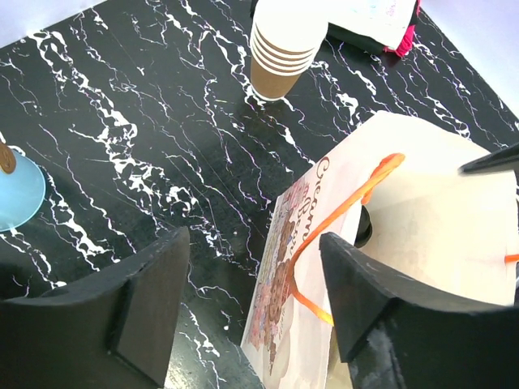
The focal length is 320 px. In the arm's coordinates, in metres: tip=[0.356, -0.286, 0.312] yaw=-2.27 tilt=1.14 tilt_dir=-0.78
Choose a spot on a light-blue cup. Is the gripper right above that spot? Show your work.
Light-blue cup: at (22, 186)
Where the gripper would land: (220, 267)
Gap right in the picture ≈ -0.239 m
Gap up in the picture ≈ 0.084 m
Picture right, in the arm's axes = (cos(yaw), sin(yaw)) = (cos(-2.27), sin(-2.27)) = (-0.644, -0.765)
Picture up, in the arm's axes = (-sin(yaw), cos(yaw)) = (0.765, -0.644)
Move = gap right × picture right + gap up × picture up = -0.239 × (-0.644, -0.765) + 0.084 × (0.765, -0.644) = (0.218, 0.129) m
Goal = tip + move = (0.356, -0.286) + (0.218, 0.129) = (0.574, -0.157) m
Length of the move = √(0.218² + 0.129²) = 0.253 m
Lined up (within 0.02 m)? 0.253 ≥ 0.02, so no
